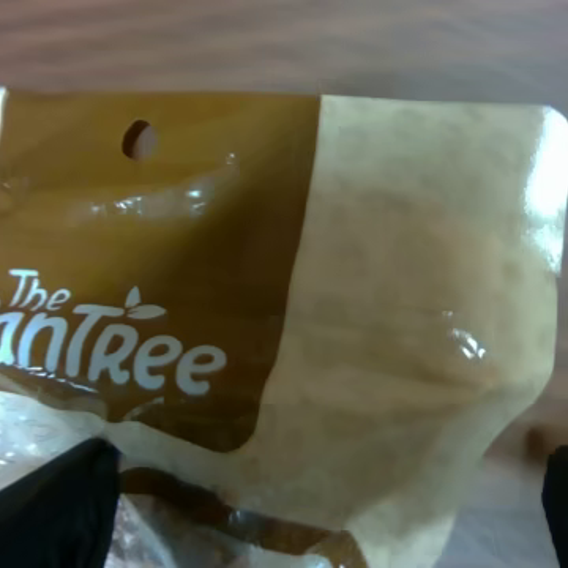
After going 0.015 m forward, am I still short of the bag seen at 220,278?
yes

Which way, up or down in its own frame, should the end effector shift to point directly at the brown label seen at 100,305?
up

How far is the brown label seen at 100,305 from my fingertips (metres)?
about 0.060 m

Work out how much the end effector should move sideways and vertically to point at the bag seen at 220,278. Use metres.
left by 0.024 m; up by 0.027 m

